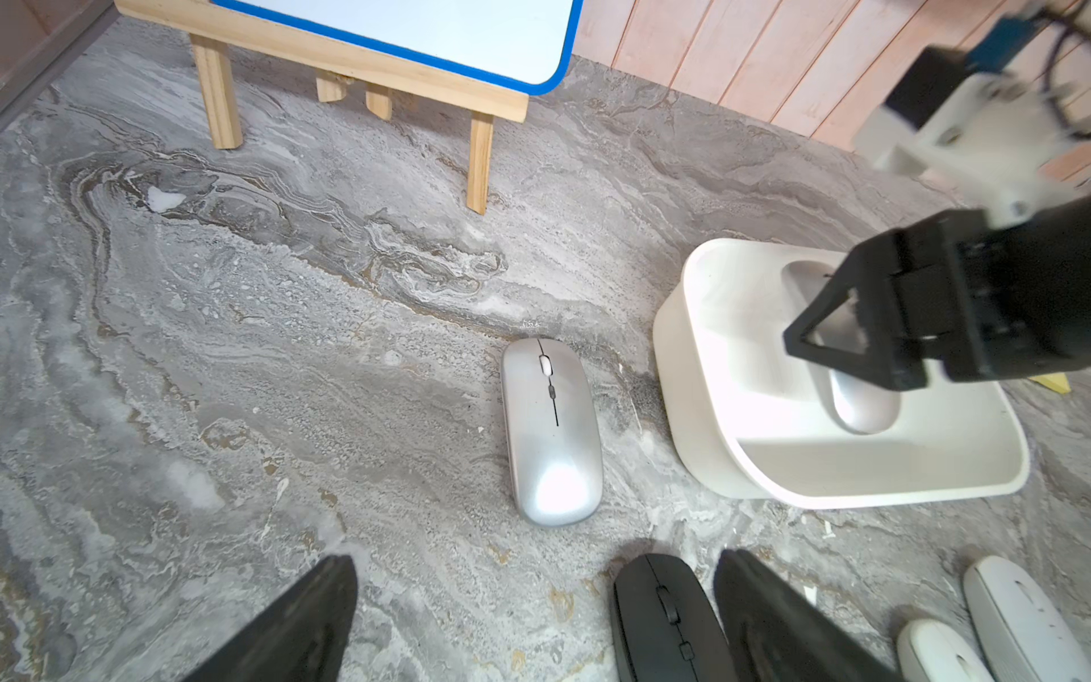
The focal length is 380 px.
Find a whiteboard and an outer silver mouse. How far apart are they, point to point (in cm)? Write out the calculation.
Whiteboard: at (498, 41), depth ≈ 22.4 cm
Outer silver mouse: at (554, 448), depth ≈ 21.6 cm
Gap in the image plane ≈ 22.4 cm
Depth gap = 22.4 - 21.6 = 0.8 cm
Total distance = √(gap in the image plane² + depth gap²) = √(22.4² + 0.8²) = 22.4 cm
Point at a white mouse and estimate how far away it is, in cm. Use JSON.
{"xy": [937, 657], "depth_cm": 23.0}
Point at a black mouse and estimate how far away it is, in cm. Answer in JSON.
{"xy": [668, 635], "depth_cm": 19.2}
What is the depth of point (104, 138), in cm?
25.5
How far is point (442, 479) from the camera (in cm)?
21.9
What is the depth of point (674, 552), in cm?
23.3
